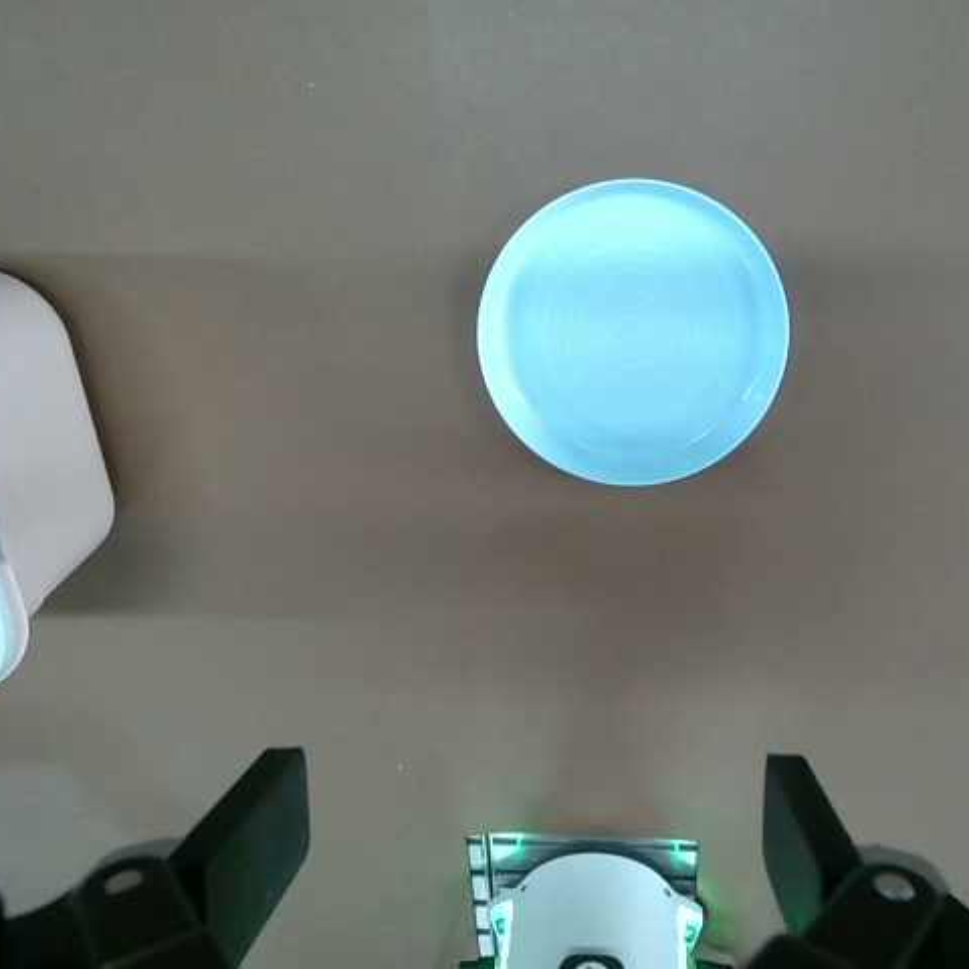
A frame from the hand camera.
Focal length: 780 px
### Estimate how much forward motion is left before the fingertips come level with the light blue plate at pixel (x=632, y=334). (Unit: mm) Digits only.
328

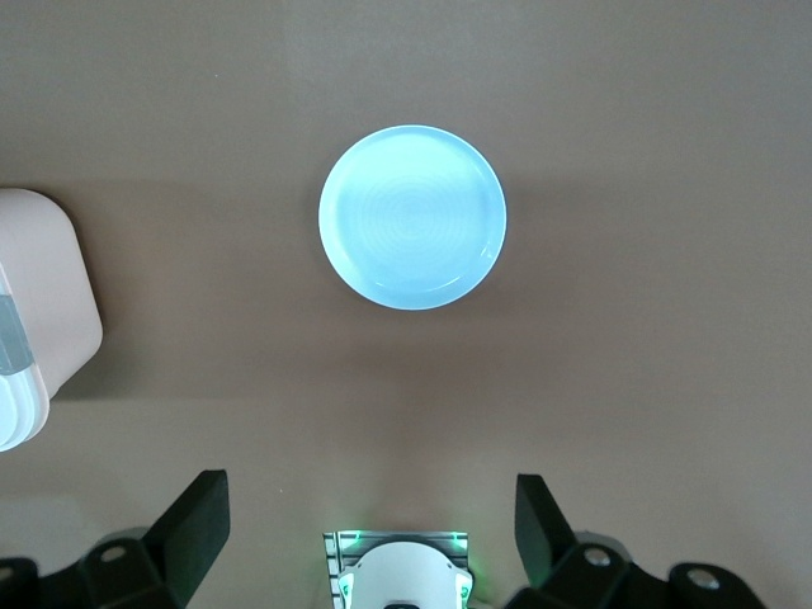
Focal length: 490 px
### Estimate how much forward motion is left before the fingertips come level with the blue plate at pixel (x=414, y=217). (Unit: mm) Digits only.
348

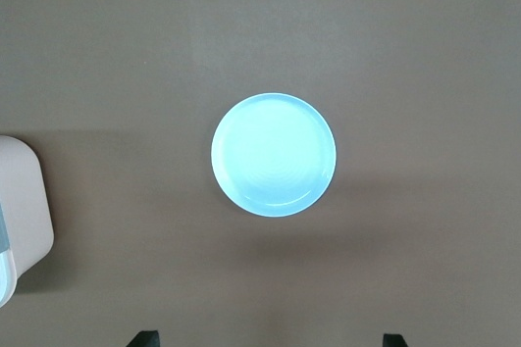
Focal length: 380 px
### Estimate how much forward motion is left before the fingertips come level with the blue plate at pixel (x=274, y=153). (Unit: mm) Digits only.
426

